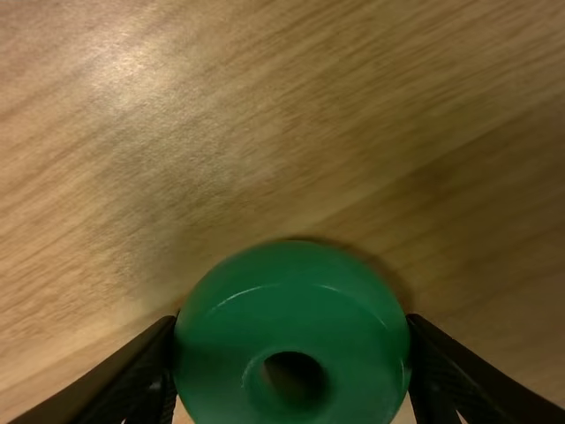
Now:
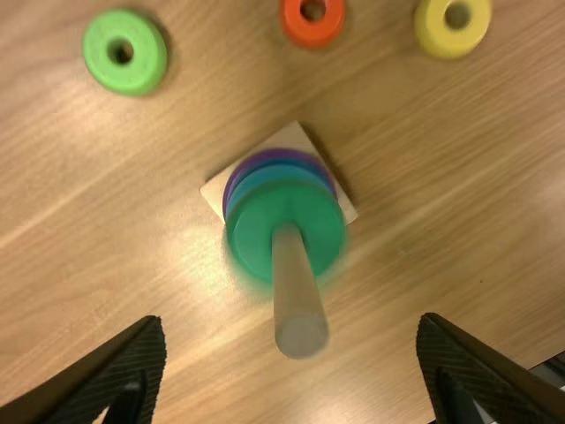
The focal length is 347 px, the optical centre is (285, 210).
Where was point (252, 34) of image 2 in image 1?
out of view
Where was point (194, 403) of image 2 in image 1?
out of view
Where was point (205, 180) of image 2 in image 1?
out of view
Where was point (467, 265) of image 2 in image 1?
out of view
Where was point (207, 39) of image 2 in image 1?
out of view
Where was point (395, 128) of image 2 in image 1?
out of view
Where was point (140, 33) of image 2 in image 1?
out of view
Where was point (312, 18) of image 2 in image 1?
out of view
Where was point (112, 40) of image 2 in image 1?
out of view
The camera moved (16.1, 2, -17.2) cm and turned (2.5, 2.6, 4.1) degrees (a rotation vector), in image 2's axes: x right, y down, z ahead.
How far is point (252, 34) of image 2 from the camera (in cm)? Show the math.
Same point in image 1: out of view, so can't triangulate
Depth by eye ≈ 24.0 cm
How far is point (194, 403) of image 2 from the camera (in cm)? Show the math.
Same point in image 1: out of view, so can't triangulate
Depth by eye ≈ 30.5 cm
